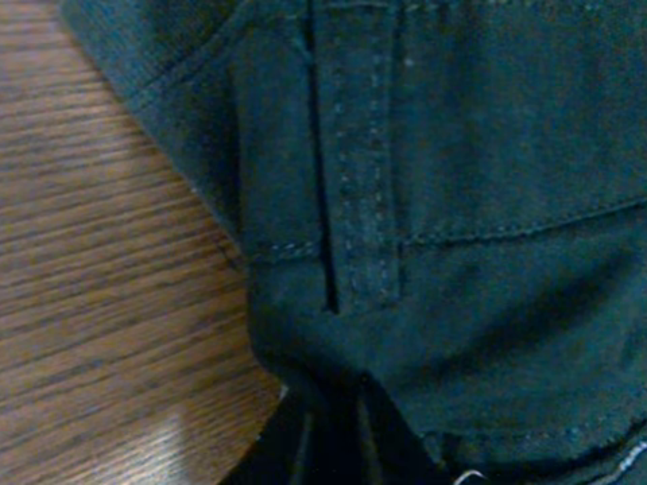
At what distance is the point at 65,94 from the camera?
98 millimetres

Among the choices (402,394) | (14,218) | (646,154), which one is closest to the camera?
(14,218)

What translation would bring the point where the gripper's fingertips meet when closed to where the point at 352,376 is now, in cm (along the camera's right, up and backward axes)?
(0.5, 0.2, -1.2)

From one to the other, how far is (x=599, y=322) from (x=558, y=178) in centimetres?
4.9

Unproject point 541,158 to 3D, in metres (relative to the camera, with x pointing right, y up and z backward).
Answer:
(0.068, 0.026, -0.134)

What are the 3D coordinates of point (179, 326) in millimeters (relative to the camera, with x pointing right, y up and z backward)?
(-34, -20, -106)

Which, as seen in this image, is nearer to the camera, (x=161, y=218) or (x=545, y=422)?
(x=161, y=218)

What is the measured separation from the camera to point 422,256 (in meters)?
0.117

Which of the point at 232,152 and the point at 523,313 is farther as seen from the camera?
the point at 523,313

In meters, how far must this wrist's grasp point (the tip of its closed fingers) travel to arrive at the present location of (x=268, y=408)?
0.026

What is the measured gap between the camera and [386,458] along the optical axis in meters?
0.060

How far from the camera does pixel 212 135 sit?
0.104 m

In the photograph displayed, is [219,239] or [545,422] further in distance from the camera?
[545,422]

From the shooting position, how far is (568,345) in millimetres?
135

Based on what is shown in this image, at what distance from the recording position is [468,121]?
0.124 metres

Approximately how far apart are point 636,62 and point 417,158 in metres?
0.099

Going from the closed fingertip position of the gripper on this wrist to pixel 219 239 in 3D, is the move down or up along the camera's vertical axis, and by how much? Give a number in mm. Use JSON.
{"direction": "up", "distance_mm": 35}

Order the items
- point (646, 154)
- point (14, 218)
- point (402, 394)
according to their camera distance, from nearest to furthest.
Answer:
point (14, 218) → point (402, 394) → point (646, 154)

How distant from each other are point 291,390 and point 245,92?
0.220ft

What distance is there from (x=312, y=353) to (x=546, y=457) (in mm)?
88

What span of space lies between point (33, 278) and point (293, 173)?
0.060 m

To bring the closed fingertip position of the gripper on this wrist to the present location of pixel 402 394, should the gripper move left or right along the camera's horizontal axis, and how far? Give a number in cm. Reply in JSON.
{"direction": "right", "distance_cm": 1.9}

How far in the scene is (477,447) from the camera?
127mm

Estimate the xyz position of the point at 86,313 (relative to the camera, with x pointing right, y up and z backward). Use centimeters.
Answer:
(-5.2, -1.6, -9.8)

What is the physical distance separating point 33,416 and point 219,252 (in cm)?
5.2

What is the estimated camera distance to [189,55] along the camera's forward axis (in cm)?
10.0

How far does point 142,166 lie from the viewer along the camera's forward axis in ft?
0.340
